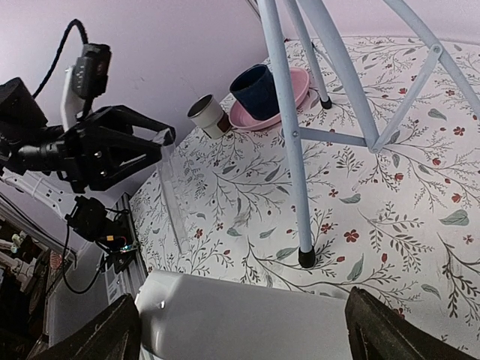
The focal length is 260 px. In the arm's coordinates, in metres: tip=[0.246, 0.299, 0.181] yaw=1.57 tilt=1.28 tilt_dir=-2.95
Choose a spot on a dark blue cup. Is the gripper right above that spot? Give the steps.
Dark blue cup: at (256, 91)
Where the gripper would land: (278, 321)
Error right in the image ~ -0.031 m
Error up in the image ~ 0.403 m
Image right, in the arm's axes = (cos(yaw), sin(yaw)) = (cos(1.57), sin(1.57)) = (0.001, 1.000)
Image up, in the arm's axes = (-sin(yaw), cos(yaw)) = (-1.000, 0.001)
Move = error right * image right + error up * image up = -0.031 * (0.001, 1.000) + 0.403 * (-1.000, 0.001) = (-0.403, -0.031) m
Target = tip + move = (0.246, 0.299) + (-0.403, -0.031) = (-0.157, 0.268) m
Length of the move = sqrt((-0.403)**2 + (-0.031)**2) = 0.404 m
Lined up (within 0.02 m)? 0.404 >= 0.02, so no
